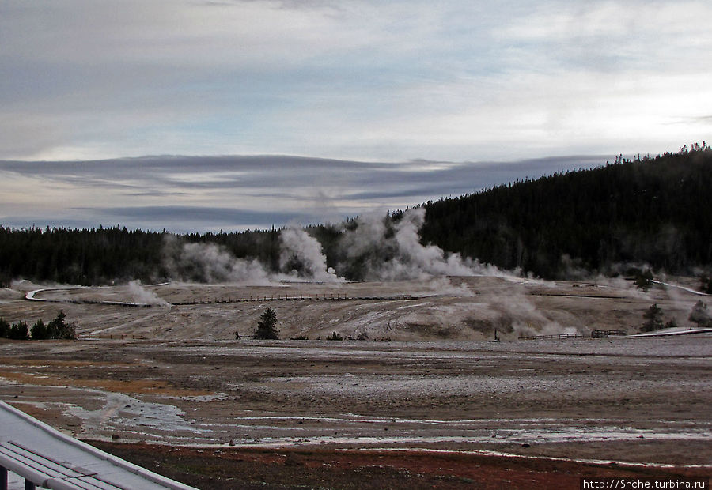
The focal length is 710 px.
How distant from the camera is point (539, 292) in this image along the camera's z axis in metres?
72.6

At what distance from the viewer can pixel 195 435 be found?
17.8 metres

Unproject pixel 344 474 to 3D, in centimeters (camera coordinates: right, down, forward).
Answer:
(-21, 418, 1284)

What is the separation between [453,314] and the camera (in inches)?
2286

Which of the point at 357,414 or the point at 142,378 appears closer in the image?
the point at 357,414

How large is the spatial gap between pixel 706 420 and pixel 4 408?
1751cm

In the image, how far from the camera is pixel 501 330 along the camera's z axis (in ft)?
181

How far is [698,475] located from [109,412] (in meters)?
16.3

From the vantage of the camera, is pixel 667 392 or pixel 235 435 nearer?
pixel 235 435

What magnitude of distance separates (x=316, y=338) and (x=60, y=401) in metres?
28.9

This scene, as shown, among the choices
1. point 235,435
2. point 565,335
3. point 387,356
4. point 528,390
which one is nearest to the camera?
point 235,435

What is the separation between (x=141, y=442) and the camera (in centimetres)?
1656

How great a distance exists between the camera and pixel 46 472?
7.64 metres

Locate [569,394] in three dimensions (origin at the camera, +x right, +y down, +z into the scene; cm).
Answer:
(749, 527, 2480)

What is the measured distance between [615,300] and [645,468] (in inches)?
2150

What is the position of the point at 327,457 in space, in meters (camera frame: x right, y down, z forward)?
(-0.59, 4.38, 14.50)

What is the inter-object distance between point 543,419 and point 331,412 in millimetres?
6312

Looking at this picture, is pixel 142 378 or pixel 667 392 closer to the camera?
pixel 667 392

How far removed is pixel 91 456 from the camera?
8.26 m

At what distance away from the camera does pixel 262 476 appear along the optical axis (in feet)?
39.7

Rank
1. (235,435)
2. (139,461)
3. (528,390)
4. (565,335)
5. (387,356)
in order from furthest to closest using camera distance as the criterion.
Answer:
(565,335)
(387,356)
(528,390)
(235,435)
(139,461)

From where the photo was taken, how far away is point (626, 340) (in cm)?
4428

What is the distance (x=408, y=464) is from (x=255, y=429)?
602cm
